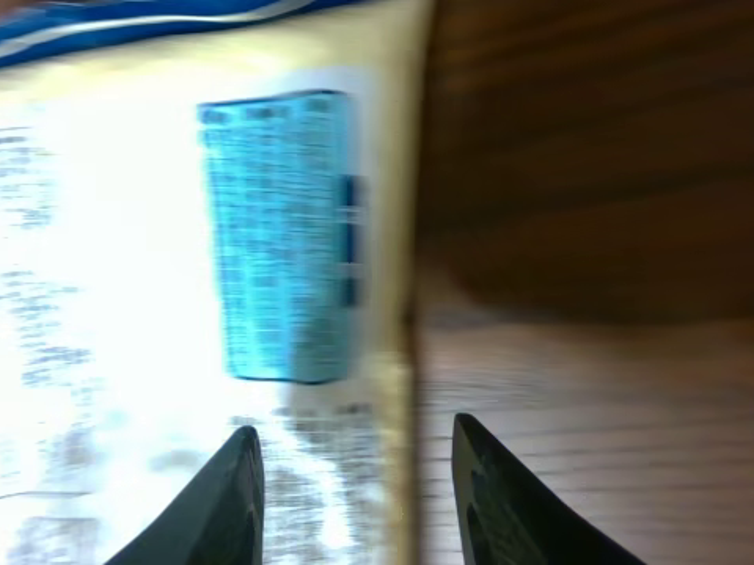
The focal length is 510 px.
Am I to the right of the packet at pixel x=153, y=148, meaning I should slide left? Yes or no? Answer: Yes.
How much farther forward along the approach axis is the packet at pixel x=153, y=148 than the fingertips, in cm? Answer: Roughly 6.1 centimeters ahead of the tips.
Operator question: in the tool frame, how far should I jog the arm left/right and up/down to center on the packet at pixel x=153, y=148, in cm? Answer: The gripper should go 4.9 centimeters to the left and 4.8 centimeters up.
